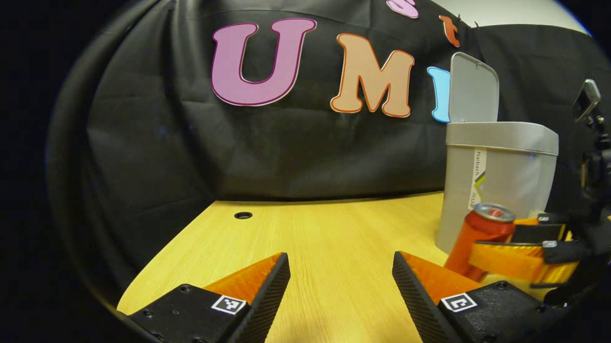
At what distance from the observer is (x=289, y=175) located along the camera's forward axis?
1.958 ft

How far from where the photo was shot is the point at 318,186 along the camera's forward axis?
2.021ft

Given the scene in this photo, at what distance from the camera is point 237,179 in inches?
22.99

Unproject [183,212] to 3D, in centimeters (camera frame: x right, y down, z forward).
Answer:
(-40.7, 14.9, 55.8)

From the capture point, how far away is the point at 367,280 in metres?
0.254

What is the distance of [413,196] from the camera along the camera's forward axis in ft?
2.184

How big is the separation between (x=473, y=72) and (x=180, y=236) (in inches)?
31.06

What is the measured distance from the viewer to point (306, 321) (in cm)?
17.8

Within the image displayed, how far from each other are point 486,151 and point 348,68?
0.492m

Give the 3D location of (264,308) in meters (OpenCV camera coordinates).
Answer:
(-0.026, 0.083, 0.083)

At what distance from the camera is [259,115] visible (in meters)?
0.532

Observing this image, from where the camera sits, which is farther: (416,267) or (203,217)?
(203,217)

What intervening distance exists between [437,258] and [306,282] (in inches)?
9.50

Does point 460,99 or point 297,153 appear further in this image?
point 297,153

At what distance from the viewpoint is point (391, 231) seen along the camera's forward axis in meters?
0.413

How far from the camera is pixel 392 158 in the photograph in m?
0.621

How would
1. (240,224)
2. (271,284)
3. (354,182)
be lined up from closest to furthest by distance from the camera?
(271,284) < (240,224) < (354,182)

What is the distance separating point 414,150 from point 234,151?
1.939ft

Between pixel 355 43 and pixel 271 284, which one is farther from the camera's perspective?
pixel 355 43

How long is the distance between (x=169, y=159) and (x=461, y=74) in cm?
79.0

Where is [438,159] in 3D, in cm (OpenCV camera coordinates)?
(50.9, -5.5, 64.9)

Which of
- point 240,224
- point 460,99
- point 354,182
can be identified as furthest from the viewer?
point 354,182

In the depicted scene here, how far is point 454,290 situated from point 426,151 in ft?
2.272
